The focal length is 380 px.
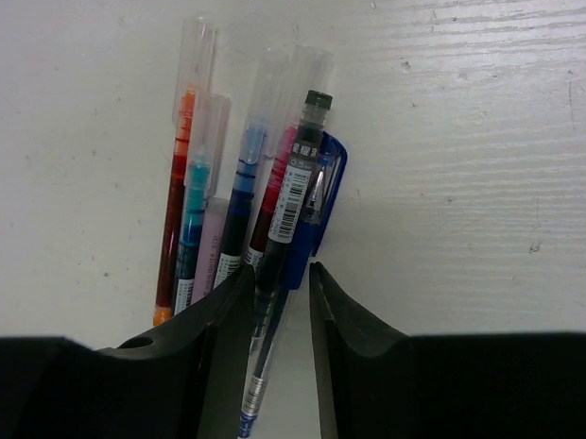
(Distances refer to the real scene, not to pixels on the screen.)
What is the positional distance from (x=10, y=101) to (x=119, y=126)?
0.216ft

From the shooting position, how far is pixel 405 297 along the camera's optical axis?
0.148m

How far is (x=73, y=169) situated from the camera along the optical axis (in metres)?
0.182

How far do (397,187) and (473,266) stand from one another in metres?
0.041

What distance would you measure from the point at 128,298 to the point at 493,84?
0.604ft

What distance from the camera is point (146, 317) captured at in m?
0.185

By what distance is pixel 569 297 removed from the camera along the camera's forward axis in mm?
131

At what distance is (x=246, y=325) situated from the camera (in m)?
0.122

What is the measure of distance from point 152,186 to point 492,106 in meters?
0.142

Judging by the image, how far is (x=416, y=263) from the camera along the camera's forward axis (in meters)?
0.144

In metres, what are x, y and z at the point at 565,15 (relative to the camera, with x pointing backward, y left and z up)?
(-0.119, -0.088, 0.066)

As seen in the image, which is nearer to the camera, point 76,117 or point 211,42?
point 211,42

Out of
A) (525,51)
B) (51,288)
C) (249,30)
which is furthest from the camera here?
(51,288)

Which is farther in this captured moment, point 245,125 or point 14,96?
point 14,96

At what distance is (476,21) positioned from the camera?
0.413 ft

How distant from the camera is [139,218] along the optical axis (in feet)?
0.577

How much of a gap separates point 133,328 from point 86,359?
0.167m

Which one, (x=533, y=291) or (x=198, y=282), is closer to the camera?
(x=533, y=291)

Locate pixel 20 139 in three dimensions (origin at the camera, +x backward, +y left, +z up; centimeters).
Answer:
(-18.8, 13.8, 4.1)

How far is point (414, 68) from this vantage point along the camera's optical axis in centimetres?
13.3

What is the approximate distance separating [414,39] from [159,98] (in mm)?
106

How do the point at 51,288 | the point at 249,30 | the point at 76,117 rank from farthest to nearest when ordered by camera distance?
the point at 51,288 > the point at 76,117 > the point at 249,30

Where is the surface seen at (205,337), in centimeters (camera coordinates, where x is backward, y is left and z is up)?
(-7.8, 1.8, -2.5)
